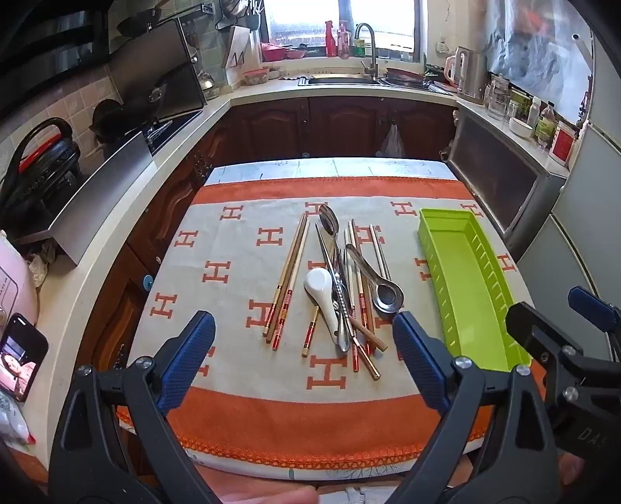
The distance between the lens and the spot at 245,379 is 25.6cm.
The distance between the lens and the spot at 370,426 is 20.5cm.
The distance between the lens and the spot at 357,406 is 22.5cm.
The distance between the lens and the spot at 264,440 is 20.1cm.
The distance between the lens and the spot at 435,419 is 19.5cm.
